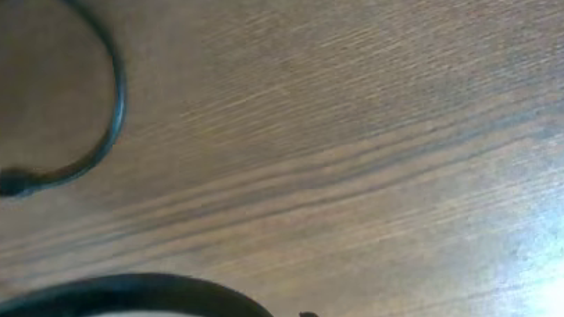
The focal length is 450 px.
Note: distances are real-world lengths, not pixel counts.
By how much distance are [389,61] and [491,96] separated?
2.11 inches

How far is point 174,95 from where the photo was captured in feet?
0.843

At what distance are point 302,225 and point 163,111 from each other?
0.336 feet

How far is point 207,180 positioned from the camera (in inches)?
10.22

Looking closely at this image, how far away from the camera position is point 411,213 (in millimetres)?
240

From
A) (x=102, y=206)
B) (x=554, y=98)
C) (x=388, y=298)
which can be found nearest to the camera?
(x=554, y=98)

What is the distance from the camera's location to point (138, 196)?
0.269 metres

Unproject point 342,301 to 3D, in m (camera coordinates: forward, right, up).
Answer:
(0.254, 0.034, -0.081)

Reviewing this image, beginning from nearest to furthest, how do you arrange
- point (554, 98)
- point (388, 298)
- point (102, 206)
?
point (554, 98)
point (388, 298)
point (102, 206)

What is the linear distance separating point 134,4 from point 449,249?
0.219 m

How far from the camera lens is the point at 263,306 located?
0.263 meters

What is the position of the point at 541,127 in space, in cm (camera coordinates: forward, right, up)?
(22.3, 12.9, 1.6)

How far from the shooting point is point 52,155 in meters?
0.276

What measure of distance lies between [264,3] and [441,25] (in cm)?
9.1

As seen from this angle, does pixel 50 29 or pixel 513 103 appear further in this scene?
pixel 50 29

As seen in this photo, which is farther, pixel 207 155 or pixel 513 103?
pixel 207 155

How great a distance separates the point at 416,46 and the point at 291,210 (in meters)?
0.109

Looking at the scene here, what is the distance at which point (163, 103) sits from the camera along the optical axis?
0.259m

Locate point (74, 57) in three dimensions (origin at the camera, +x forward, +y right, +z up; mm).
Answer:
(266, -122, 59)

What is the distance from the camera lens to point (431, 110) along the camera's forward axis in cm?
23.2

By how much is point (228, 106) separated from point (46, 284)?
0.169 metres

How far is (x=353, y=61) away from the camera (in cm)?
23.6

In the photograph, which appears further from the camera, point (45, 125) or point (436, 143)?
point (45, 125)
